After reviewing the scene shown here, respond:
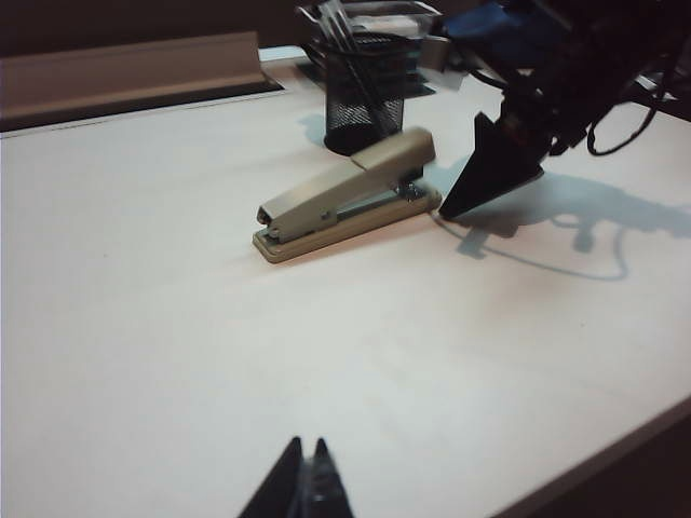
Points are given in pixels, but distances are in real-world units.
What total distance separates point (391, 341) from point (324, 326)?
0.138 ft

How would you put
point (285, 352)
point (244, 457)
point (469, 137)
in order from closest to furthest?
1. point (244, 457)
2. point (285, 352)
3. point (469, 137)

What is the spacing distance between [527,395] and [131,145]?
450mm

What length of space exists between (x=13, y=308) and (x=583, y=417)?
0.341 metres

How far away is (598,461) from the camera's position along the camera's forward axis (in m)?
0.234

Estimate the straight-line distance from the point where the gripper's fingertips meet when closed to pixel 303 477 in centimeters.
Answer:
0.4

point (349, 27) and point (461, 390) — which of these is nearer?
point (461, 390)

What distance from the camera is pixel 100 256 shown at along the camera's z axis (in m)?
0.356

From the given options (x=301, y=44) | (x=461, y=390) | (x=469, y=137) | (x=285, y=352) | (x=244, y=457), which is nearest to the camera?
(x=244, y=457)

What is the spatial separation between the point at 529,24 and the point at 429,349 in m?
0.603

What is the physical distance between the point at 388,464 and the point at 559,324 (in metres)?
0.144

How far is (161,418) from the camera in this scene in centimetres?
24.7

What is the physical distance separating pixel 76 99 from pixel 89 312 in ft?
1.410

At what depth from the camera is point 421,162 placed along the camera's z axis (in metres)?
0.379

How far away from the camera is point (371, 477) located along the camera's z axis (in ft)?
0.730

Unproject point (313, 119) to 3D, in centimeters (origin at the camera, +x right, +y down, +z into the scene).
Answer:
(-4.8, -16.5, 57.2)

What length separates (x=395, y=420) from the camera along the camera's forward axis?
0.809ft

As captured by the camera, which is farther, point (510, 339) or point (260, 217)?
point (260, 217)

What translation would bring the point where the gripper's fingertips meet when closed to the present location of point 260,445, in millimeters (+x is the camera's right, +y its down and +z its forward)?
(-36, 50, 140)

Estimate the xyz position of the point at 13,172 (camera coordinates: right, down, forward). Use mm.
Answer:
(-319, -83, 460)

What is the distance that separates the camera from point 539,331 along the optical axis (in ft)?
0.973

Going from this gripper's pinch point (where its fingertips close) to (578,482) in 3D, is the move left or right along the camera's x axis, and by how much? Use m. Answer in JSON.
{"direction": "right", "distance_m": 0.114}

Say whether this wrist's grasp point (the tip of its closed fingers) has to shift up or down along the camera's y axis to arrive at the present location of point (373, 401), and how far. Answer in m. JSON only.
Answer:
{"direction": "down", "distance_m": 0.036}

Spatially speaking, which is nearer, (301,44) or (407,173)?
(407,173)

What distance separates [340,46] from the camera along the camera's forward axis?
47.6cm

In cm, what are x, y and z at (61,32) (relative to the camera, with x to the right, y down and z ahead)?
(-36.7, -28.4, 61.3)

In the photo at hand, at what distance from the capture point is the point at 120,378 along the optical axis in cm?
26.7
